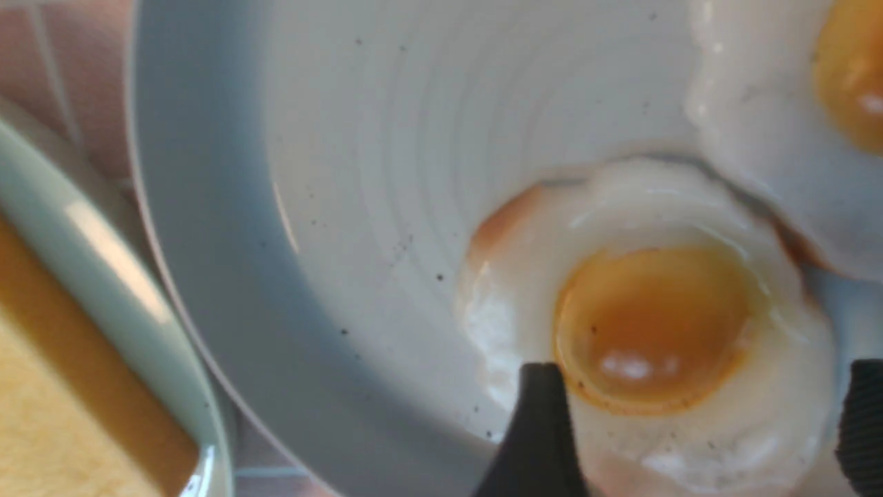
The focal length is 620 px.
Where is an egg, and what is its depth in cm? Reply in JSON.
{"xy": [632, 284], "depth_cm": 12.6}
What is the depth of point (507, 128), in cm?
12.7
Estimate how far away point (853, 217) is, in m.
0.12
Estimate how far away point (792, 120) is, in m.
0.12
